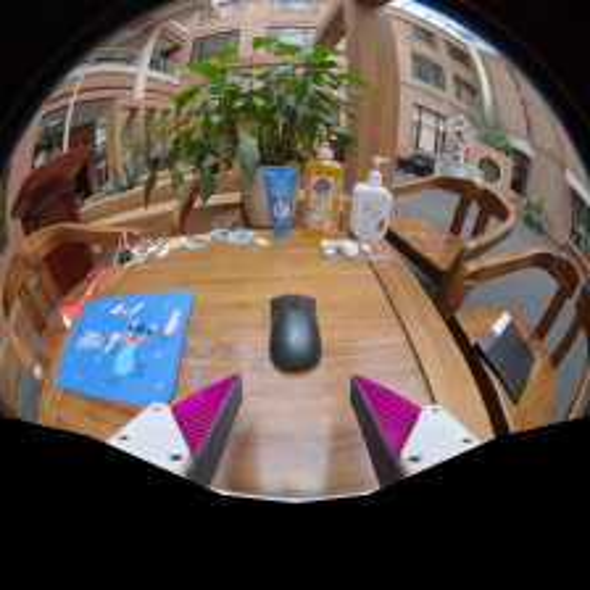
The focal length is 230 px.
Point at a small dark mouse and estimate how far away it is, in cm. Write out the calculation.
Location: (296, 346)
Edges: (272, 333), (317, 333)
Apparent span = 317 - 272 = 45 px
Actual span: about 5.2 cm
Distance from the camera = focal length * actual span / apparent span = 230 * 5.2 / 45 = 26.6 cm
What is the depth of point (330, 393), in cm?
23.2
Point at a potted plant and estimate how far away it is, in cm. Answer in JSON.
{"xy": [238, 127], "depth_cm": 65.7}
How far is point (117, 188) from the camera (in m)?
2.047
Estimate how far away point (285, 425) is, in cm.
20.3
